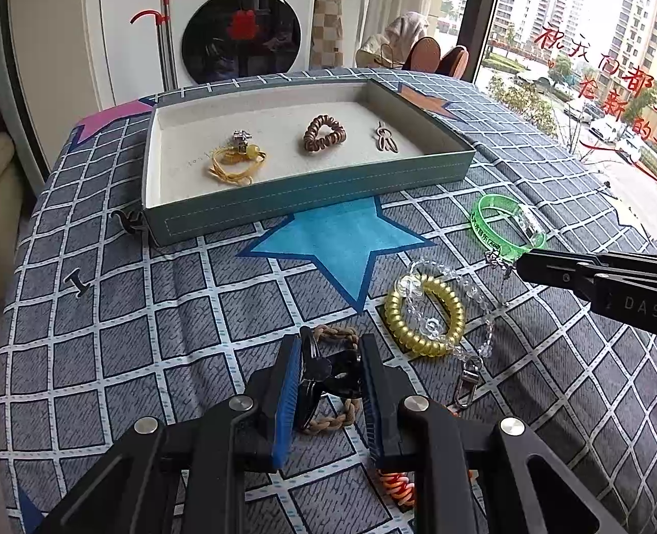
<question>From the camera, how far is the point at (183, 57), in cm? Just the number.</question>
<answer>92.6</answer>
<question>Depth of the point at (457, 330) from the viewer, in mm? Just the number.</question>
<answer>173</answer>
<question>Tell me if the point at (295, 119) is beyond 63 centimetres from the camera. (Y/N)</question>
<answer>N.</answer>
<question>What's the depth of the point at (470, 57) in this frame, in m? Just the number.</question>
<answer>0.962</answer>
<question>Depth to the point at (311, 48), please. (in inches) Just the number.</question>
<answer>46.6</answer>
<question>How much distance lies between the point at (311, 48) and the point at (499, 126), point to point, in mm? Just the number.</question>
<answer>1138</answer>
